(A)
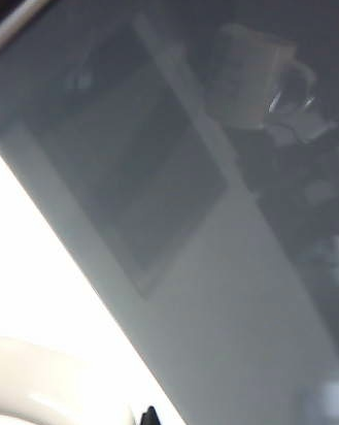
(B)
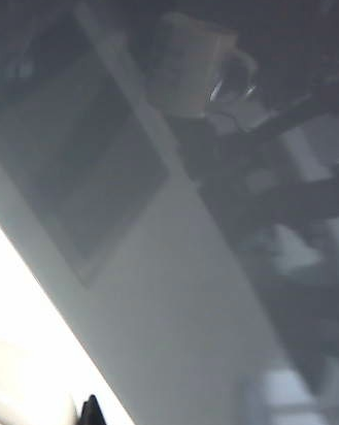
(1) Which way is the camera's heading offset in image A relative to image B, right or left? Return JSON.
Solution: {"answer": "left"}
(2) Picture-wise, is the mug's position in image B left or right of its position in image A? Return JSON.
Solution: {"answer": "left"}
